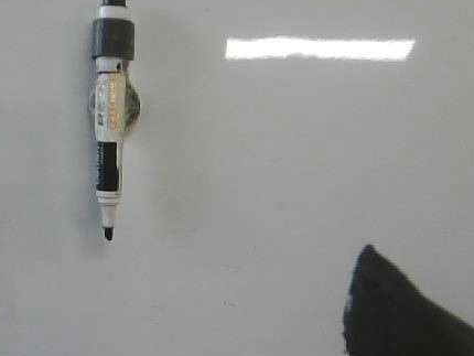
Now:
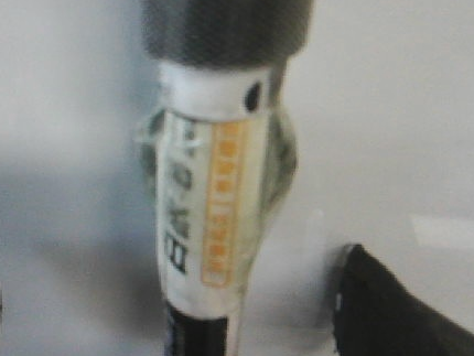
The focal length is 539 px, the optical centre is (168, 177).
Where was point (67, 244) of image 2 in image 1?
[59, 149]
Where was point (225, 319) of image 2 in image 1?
[115, 143]
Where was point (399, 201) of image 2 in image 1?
[175, 120]
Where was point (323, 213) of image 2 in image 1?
[152, 127]
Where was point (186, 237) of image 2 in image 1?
[102, 111]
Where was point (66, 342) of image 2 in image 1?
[54, 204]
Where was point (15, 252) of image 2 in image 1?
[38, 155]
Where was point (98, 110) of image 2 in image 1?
[74, 91]
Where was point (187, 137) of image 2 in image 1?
[100, 76]
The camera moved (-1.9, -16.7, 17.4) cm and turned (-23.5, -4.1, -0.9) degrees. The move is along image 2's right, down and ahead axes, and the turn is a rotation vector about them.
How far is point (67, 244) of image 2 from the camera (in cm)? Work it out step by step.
Same point in image 1: (59, 149)
Lens distortion: small
Without the rotation = (59, 149) rotated by (23.5, 4.1, 0.9) degrees = (91, -91)
Disparity in y = -91 - 244 = -335 px
Pixels from centre = -91 - 177 = -268 px
Depth = (focal length * move down - pixels from centre * move ahead) / disparity = (539 * (-16.7) - (-268) * 17.4) / (-335) = (-9001.3 - (-4663.2)) / (-335) = -4338.1 / (-335) = 12.9 cm
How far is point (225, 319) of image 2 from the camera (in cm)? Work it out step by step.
Same point in image 1: (115, 143)
Lens distortion: small
Without the rotation = (115, 143) rotated by (23.5, 4.1, 0.9) degrees = (153, -99)
Disparity in y = -99 - 319 = -418 px
Pixels from centre = -99 - 177 = -276 px
Depth = (focal length * move down - pixels from centre * move ahead) / disparity = (539 * (-16.7) - (-276) * 17.4) / (-418) = (-9001.3 - (-4802.4)) / (-418) = -4198.9 / (-418) = 10.0 cm
